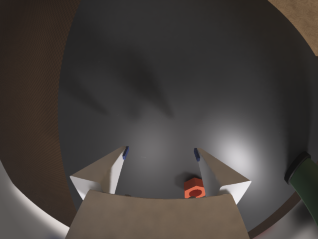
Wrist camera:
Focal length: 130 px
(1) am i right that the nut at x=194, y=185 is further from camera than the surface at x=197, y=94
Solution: Yes
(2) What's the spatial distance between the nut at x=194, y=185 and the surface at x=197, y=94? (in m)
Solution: Roughly 0.124 m
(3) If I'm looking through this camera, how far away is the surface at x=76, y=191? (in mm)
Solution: Roughly 218 mm
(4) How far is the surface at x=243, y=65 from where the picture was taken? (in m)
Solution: Roughly 0.115 m
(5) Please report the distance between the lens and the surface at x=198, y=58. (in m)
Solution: Roughly 0.118 m
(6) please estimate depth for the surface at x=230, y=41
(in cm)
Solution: Roughly 10.7 cm
